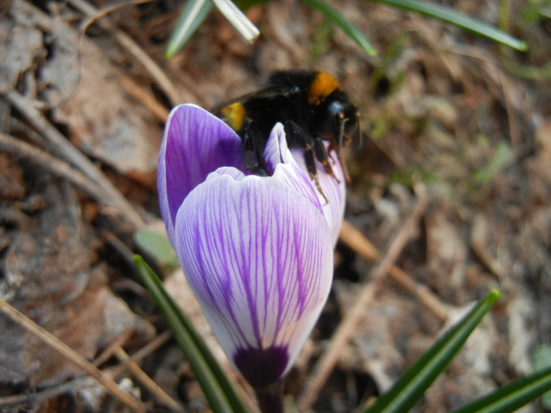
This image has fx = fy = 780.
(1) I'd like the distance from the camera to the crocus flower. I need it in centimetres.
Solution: 10.2 cm
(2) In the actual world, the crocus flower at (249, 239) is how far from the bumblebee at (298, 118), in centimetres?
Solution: 2.5 cm
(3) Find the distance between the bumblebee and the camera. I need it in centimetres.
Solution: 11.8 cm
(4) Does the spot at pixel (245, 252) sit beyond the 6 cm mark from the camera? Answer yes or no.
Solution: yes
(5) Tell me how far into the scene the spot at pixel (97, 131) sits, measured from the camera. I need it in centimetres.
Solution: 16.4 cm
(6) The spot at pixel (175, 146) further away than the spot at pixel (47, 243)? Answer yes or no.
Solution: no
